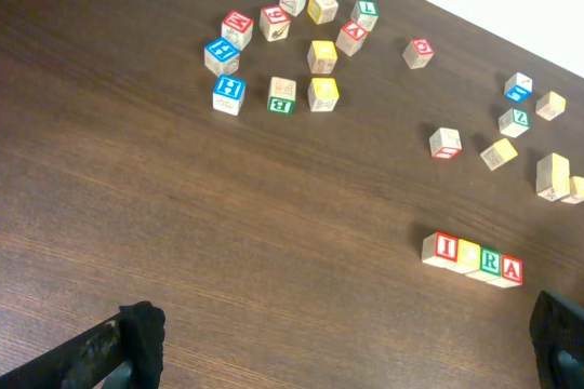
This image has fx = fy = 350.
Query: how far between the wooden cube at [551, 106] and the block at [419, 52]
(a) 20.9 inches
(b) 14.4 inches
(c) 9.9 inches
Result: c
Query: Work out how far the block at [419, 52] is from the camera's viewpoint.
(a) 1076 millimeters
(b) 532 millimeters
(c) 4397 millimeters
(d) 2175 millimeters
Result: b
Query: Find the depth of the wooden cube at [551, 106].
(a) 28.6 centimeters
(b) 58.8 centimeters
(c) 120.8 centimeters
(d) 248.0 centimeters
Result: b
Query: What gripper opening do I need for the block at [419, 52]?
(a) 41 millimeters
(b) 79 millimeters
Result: a
